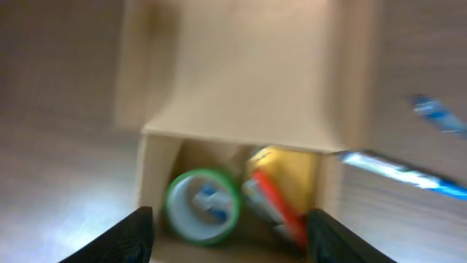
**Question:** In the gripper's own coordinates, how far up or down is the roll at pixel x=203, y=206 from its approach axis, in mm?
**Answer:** Down by 157 mm.

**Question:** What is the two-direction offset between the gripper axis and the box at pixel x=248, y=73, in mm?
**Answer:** Right by 15 mm, up by 28 mm.

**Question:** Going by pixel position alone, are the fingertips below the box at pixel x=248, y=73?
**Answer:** Yes.

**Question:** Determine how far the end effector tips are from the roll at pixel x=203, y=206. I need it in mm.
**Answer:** 242 mm.

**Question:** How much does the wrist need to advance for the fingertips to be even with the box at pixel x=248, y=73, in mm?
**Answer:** 149 mm.

